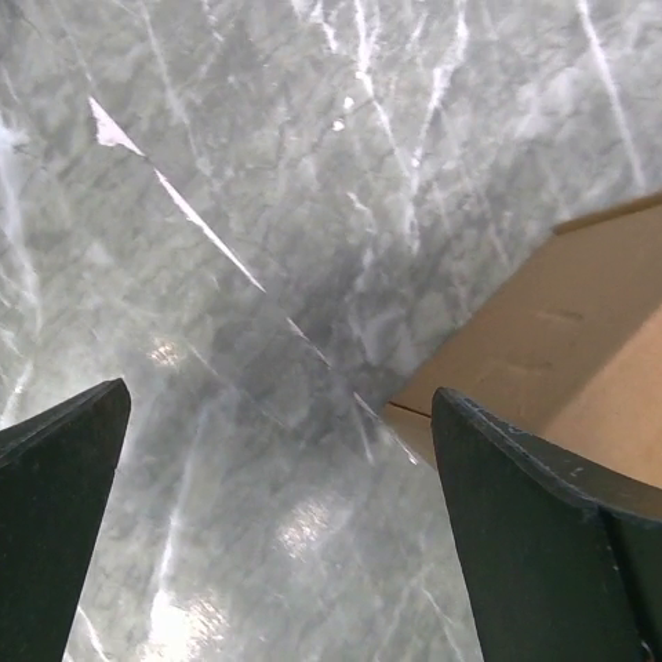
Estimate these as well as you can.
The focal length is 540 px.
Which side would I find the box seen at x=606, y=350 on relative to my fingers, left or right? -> right
